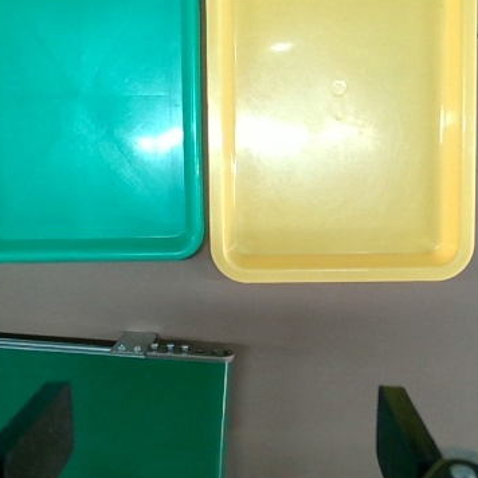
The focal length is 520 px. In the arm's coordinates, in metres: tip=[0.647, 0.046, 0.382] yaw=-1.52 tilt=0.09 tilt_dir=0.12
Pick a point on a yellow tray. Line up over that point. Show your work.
Yellow tray: at (343, 42)
Spot straight below the gripper: (252, 258)
Error right in the image ≈ 0.096 m
Error up in the image ≈ 0.221 m
Image right, in the arm's axes = (cos(yaw), sin(yaw)) = (cos(-1.52), sin(-1.52)) = (0.051, -0.999)
Image up, in the arm's axes = (-sin(yaw), cos(yaw)) = (0.999, 0.051)
Move = error right × image right + error up × image up = 0.096 × (0.051, -0.999) + 0.221 × (0.999, 0.051) = (0.226, -0.085) m
Goal = tip + move = (0.647, 0.046) + (0.226, -0.085) = (0.873, -0.039) m
Length of the move = √(0.226² + (-0.085)²) = 0.241 m
Lined up before the move (within 0.02 m)? 0.241 ≥ 0.02, so no
